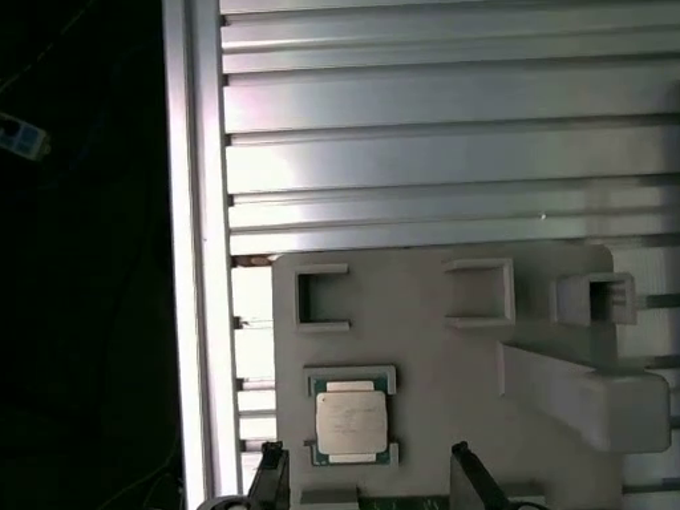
For the surface at (134, 75) versus the surface at (206, 408), closer to the camera is the surface at (206, 408).
Between the cpu at (349, 423) and the grey fixture plate at (441, 355), the distance is 7.2 centimetres.
In camera coordinates, the surface at (527, 230) has a depth of 34.4 centimetres.
Weighing the surface at (229, 377) against the surface at (141, 400) for camera distance, the nearer is the surface at (229, 377).
Relative to the camera, the grey fixture plate at (441, 355) sits at a depth of 33.1 centimetres.
